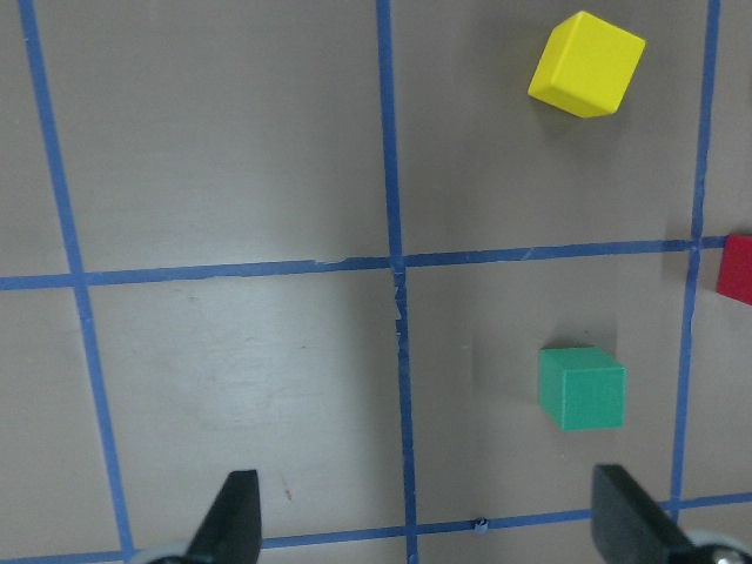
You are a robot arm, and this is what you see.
Relative to the gripper's current aim, how far over and up or down is the red block at column 734, row 281?
[A] 29.4 centimetres to the left; 2.7 centimetres down
[B] 29.4 centimetres to the right; 2.7 centimetres up
[C] 29.4 centimetres to the right; 2.7 centimetres down
[D] 29.4 centimetres to the left; 2.7 centimetres up
B
Relative to the gripper, how far over to the left or right is the yellow cube?
[A] 14.0 centimetres to the right
[B] 14.0 centimetres to the left
A
The red block at column 734, row 281: how far in front of the fingers, along the direction the hand points?
[A] 31.0 centimetres
[B] 19.7 centimetres
A
Report the yellow cube's offset above or below the gripper's aim line in the end effector's frame.
[A] 19.3 centimetres down
[B] 19.3 centimetres up
B
Before grasping the green block at column 581, row 381, should you move the gripper right?
[A] No
[B] Yes
B
Report the distance the yellow cube lies ahead of the fingertips along the gripper's heading.
[A] 17.0 centimetres
[B] 11.4 centimetres
[C] 7.6 centimetres
[D] 25.5 centimetres
D
